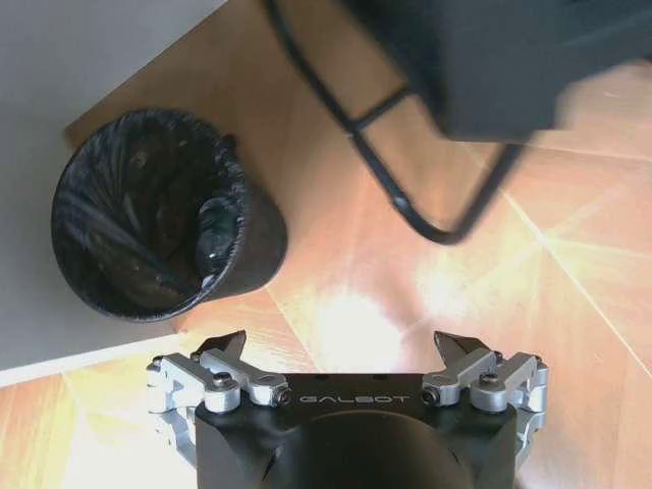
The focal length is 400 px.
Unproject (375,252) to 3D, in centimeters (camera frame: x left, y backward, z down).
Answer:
(-9.5, -70.5, 0.8)

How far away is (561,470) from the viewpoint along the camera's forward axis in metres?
0.618

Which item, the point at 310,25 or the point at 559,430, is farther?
the point at 310,25

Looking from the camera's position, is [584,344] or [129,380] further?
[129,380]

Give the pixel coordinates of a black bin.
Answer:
[152,219]

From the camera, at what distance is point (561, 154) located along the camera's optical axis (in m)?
0.658

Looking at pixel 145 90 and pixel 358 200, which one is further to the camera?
pixel 145 90

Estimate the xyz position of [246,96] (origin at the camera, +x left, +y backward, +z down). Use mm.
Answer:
(148, -781, -297)

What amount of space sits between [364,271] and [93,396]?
1.956ft

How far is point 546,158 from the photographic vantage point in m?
0.661

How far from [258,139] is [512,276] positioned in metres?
0.523

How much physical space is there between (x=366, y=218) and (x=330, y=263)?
0.103 m

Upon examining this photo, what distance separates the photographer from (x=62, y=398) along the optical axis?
815 mm

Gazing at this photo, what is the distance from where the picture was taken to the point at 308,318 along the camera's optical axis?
71.2 cm

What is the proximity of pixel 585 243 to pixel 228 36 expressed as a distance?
75.4 centimetres

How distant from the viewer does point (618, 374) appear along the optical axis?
0.611 meters

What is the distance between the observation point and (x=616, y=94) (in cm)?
64.8

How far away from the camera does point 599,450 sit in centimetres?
60.9
